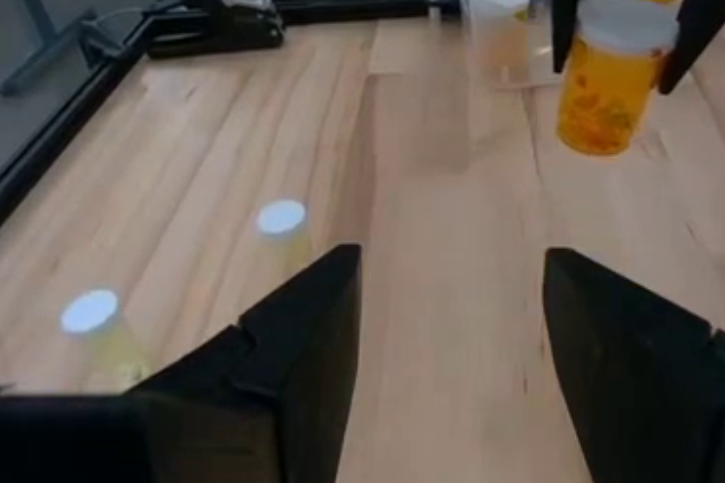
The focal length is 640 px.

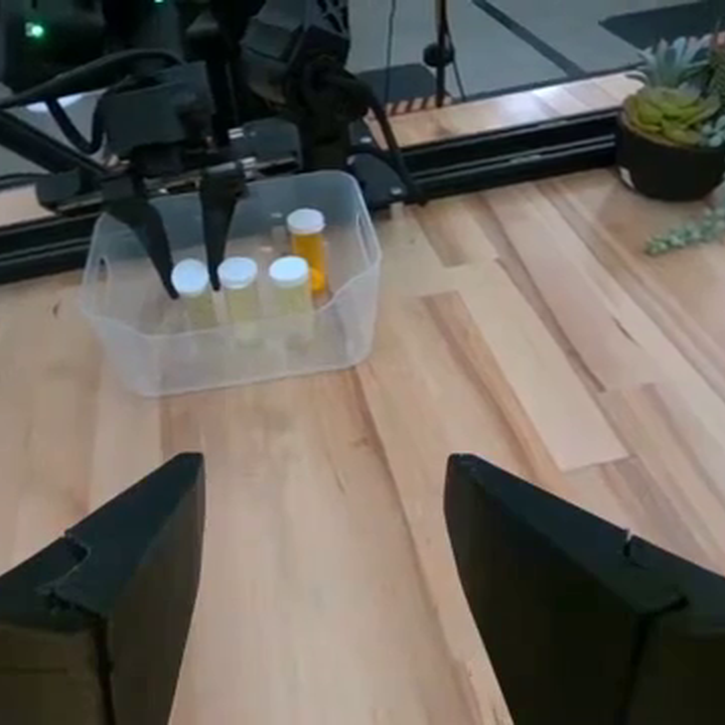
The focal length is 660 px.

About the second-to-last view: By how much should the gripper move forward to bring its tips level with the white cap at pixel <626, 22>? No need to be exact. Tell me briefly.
0.18 m.
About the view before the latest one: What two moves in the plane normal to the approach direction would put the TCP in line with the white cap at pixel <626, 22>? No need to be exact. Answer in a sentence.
That's 0.08 m to the right and 0.02 m up.
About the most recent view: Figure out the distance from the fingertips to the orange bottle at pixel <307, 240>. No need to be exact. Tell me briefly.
0.39 m away.
